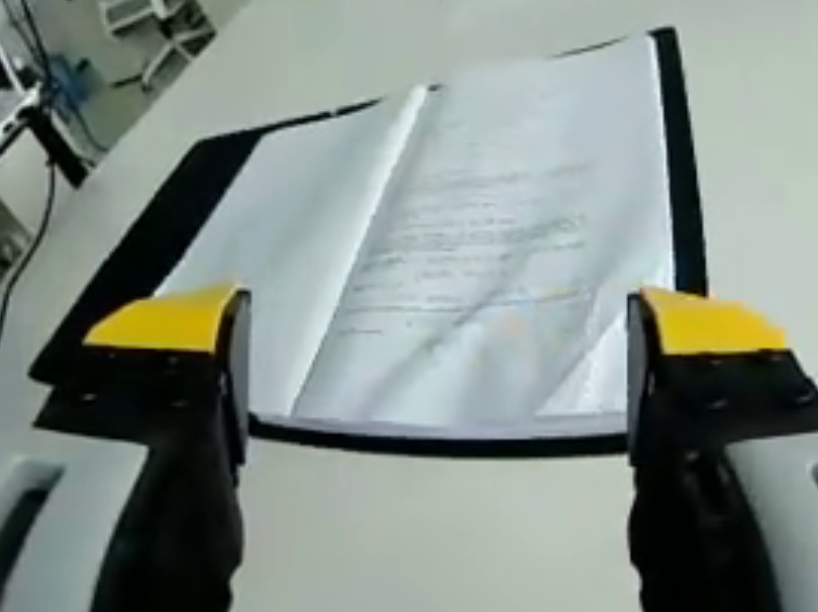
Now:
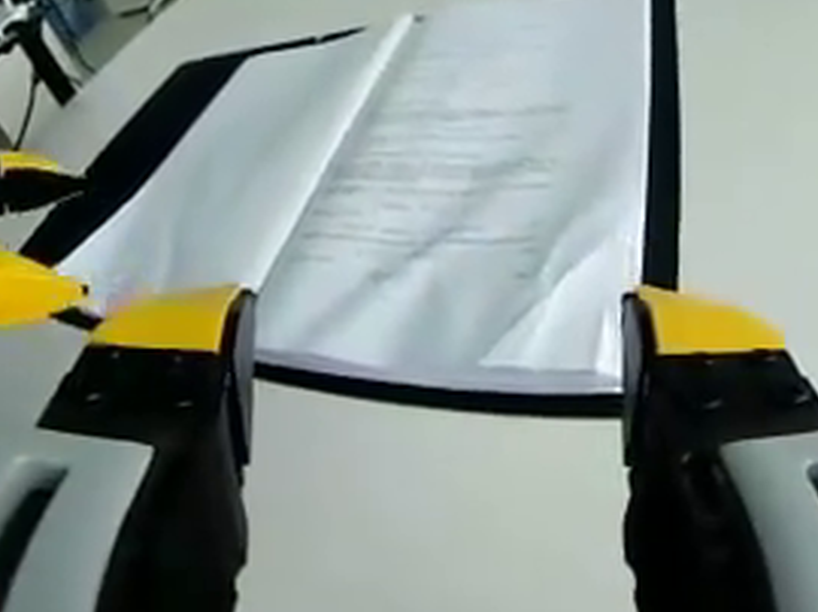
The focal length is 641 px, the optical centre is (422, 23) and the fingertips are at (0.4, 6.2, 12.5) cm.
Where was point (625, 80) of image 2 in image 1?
[641, 135]
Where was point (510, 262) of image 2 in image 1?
[555, 319]
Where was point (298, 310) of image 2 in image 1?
[355, 382]
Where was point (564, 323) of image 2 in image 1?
[612, 371]
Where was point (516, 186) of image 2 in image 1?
[551, 247]
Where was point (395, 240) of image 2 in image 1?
[442, 308]
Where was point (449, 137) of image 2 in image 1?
[481, 205]
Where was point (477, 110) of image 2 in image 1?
[504, 176]
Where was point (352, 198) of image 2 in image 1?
[393, 270]
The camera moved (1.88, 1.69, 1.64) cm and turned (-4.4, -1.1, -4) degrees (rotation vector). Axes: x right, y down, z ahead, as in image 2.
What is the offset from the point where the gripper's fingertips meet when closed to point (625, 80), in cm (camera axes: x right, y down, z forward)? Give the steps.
Match in image 1: (641, 135)
Lens distortion: too large to triangulate
Estimated depth ≈ 34.3 cm
Right of the camera ≈ 11.3 cm
Down from the camera ≈ 3.2 cm
Offset = (right, down, depth) − fingertips = (11.3, 3.2, 34.3) − (0.4, 6.2, 12.5) = (10.9, -3.0, 21.8) cm
Between the fingers? no
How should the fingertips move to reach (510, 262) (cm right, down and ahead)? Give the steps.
Match in image 1: (555, 319)
Lens distortion: too large to triangulate
Estimated depth ≈ 25.7 cm
Right of the camera ≈ 3.7 cm
Down from the camera ≈ 10.2 cm
Offset = (right, down, depth) − fingertips = (3.7, 10.2, 25.7) − (0.4, 6.2, 12.5) = (3.3, 4.0, 13.2) cm
Between the fingers? no
